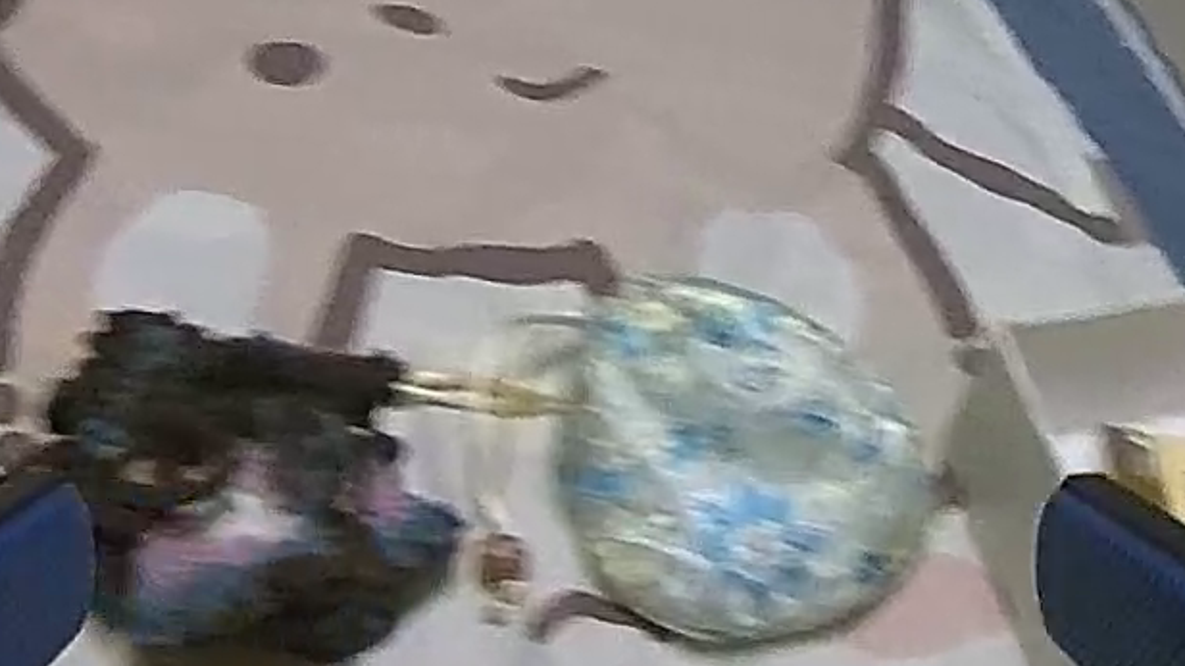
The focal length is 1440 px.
Q: Suppose the round blue-flowered pouch @ (733, 472) stays put and the dark tangled charm @ (243, 511) is blown toward it. Would the dark tangled charm @ (243, 511) drift to the right in the photo?
A: Yes.
Q: Starting above the round blue-flowered pouch @ (733, 472), does the gripper need to move left in the image to reach the dark tangled charm @ (243, 511)?
A: Yes.
